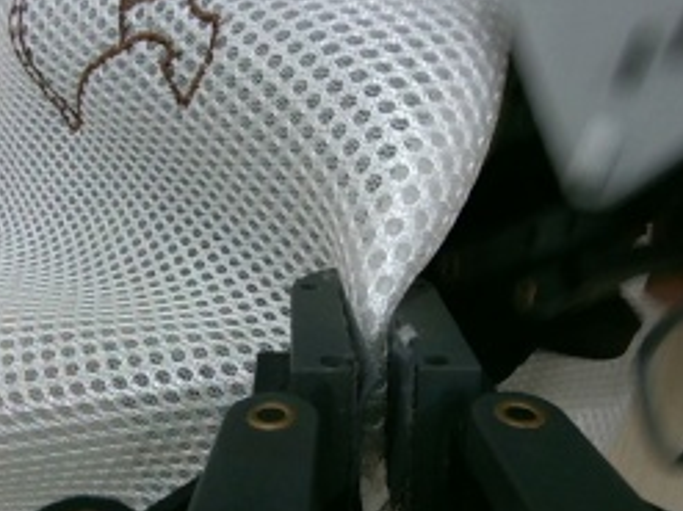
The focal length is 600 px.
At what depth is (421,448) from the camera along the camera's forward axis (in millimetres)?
76

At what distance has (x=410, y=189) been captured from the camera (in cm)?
9.6

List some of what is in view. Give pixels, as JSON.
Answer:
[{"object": "stitched bird", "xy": [125, 29]}]

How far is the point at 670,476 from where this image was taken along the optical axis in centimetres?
21.0

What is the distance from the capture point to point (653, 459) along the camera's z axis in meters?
0.212
